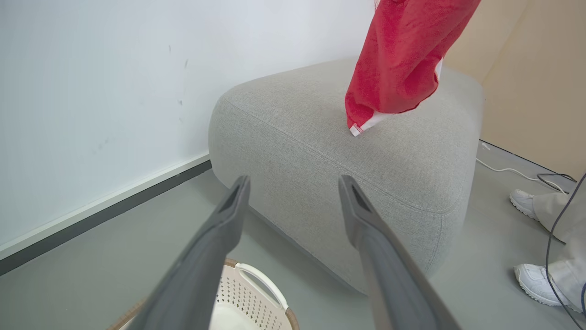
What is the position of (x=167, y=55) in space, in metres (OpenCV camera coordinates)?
(-0.284, -0.269, 0.484)

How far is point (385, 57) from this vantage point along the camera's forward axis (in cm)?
26.2

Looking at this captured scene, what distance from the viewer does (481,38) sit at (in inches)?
44.73

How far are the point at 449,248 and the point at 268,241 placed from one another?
40.5cm

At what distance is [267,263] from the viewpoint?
1.802 feet

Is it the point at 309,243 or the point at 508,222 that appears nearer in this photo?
the point at 309,243

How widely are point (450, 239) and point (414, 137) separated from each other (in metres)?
0.193

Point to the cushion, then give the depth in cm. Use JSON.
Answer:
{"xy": [389, 68], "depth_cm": 26.3}

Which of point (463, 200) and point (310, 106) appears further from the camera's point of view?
point (310, 106)

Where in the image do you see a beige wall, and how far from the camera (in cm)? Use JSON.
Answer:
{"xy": [535, 78], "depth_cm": 104.6}

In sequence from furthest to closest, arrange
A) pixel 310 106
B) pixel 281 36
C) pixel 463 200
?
pixel 281 36 > pixel 310 106 > pixel 463 200

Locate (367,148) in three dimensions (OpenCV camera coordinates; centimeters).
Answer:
(13.0, -4.6, 38.5)

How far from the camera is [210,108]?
641mm

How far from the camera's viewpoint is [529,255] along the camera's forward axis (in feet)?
2.241

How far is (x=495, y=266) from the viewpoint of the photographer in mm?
636

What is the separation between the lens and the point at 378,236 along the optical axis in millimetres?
79

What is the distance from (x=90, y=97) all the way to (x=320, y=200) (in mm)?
485

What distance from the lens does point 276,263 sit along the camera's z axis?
55.1cm

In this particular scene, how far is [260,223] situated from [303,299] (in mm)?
228
